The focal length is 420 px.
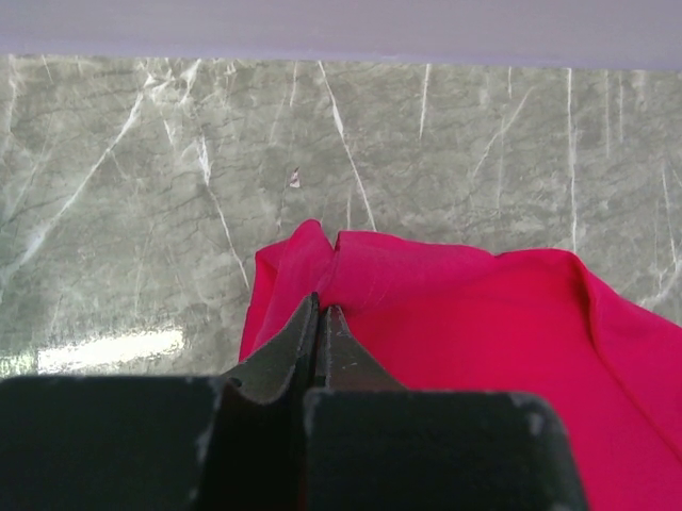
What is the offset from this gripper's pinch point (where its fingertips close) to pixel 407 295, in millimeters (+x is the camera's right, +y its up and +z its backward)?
(54, -9, -149)

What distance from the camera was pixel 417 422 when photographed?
32 mm

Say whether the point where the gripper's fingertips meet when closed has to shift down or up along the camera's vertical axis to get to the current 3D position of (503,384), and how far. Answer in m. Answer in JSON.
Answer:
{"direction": "down", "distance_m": 0.078}

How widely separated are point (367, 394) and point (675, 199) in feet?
1.598

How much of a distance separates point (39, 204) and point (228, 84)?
0.139 m

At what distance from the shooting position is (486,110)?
345 millimetres

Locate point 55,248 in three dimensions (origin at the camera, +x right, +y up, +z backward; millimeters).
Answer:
(-163, 6, -238)

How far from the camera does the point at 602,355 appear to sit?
333 mm

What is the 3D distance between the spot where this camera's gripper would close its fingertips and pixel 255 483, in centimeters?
9.7

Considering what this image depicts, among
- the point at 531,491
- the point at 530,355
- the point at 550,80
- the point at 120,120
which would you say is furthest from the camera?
the point at 550,80

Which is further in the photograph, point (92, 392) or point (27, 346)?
point (27, 346)

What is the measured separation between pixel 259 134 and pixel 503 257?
20.5 centimetres

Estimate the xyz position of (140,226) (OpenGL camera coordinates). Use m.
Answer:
(-0.121, 0.020, -0.253)

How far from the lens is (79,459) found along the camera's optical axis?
0.099 feet

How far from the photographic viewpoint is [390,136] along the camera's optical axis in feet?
1.032

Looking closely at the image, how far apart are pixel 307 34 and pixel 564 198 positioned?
0.248 metres

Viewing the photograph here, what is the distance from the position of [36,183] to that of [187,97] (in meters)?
0.104

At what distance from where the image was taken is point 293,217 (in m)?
0.282

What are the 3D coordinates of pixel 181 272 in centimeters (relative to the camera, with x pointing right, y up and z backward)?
(-9.7, -0.8, -25.6)

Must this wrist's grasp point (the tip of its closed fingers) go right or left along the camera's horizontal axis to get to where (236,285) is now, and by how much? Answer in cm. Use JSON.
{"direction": "left", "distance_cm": 5.9}

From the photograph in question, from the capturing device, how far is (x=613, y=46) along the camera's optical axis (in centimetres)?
39.1

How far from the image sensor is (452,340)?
1.012 ft

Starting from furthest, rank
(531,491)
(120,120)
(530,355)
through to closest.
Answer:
(530,355), (120,120), (531,491)

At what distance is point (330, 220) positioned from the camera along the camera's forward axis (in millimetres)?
289

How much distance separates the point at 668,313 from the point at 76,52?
504 mm

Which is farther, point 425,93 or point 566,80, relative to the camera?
point 566,80
